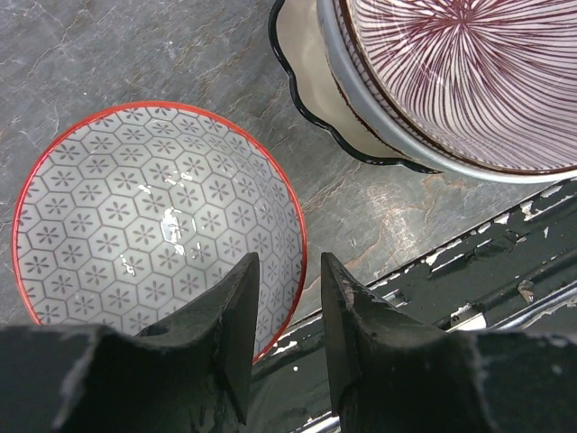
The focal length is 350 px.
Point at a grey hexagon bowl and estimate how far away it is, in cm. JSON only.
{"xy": [141, 207], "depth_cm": 16.7}
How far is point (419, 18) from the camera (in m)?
0.13
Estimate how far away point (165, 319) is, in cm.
8.3
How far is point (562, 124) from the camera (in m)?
0.11
